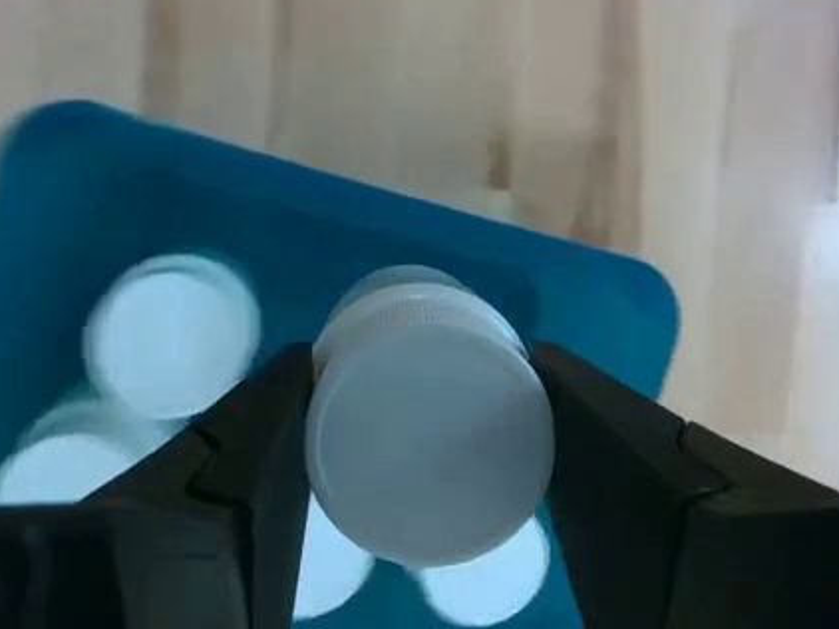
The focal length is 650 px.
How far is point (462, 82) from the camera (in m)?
0.238
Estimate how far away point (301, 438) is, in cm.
8.5
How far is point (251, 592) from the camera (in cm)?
6.4
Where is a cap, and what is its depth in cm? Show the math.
Position in the image: (173, 323)
Opposite edges: (134, 411), (210, 260)
Apparent span = √((210 − 134)² + (411 − 260)²) = 169 px
Real span ≈ 3.9 cm
Depth = focal length × real span ÷ apparent span = 650 × 3.9 ÷ 169 = 15.0 cm
